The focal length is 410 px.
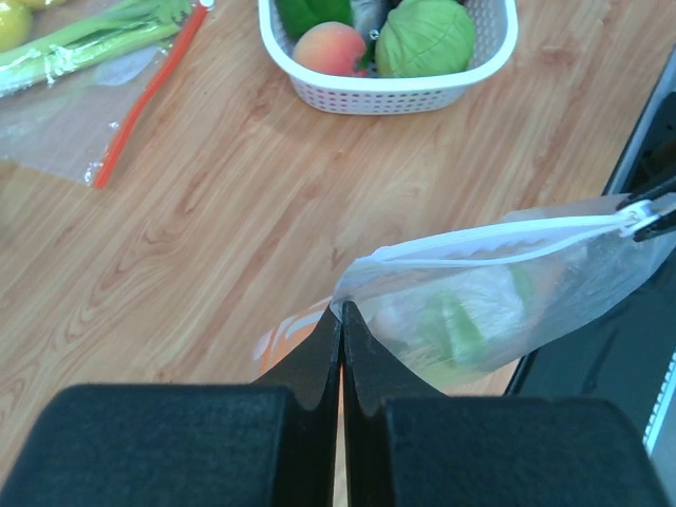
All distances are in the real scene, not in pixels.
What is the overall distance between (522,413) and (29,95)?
540mm

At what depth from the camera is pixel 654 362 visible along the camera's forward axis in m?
0.392

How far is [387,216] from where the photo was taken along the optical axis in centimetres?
42.3

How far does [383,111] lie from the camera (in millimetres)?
431

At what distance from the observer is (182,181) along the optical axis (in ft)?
1.388

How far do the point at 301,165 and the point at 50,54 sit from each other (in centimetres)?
28.3

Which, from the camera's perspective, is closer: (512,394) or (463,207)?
(512,394)

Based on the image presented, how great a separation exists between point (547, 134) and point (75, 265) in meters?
0.511

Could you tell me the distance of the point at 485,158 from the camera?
44.3cm

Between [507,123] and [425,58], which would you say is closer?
[425,58]

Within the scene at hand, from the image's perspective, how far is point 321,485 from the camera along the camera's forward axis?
2.60 inches

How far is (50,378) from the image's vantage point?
1.218 ft

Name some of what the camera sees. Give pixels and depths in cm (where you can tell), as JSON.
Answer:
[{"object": "zip slider", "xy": [638, 216], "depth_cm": 15.9}, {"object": "zip-top bag", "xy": [570, 269]}]

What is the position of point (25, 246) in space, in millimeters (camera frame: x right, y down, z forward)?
(-314, -10, 400)

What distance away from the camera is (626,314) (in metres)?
0.403

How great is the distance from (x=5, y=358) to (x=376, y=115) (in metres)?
0.432

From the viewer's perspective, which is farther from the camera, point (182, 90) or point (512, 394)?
point (182, 90)

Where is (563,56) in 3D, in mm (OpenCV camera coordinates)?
(258, -236, 481)
